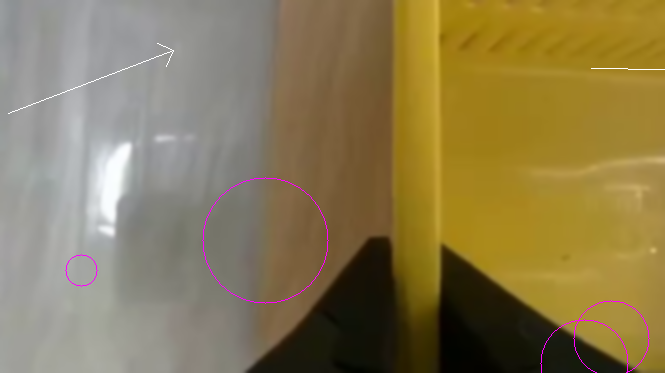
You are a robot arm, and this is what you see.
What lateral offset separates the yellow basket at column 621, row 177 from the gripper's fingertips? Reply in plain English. Just about 75 mm to the right.
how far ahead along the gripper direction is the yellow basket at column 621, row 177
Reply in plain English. About 76 mm, forward only.
